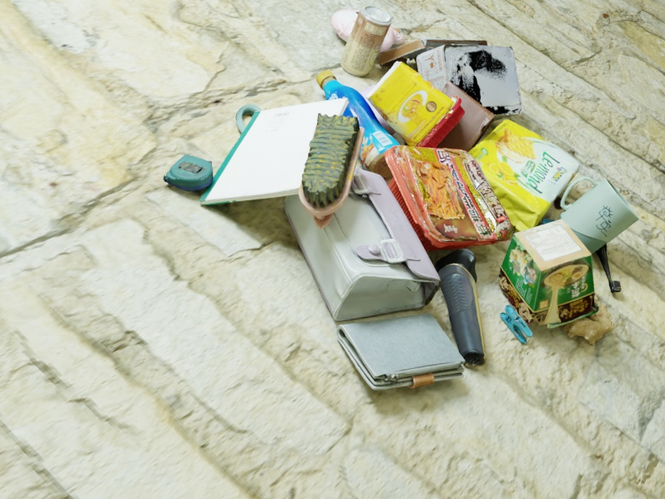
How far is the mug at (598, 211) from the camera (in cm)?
121.6
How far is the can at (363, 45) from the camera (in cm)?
134.1
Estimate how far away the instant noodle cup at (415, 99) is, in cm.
117.9
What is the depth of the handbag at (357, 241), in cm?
98.9
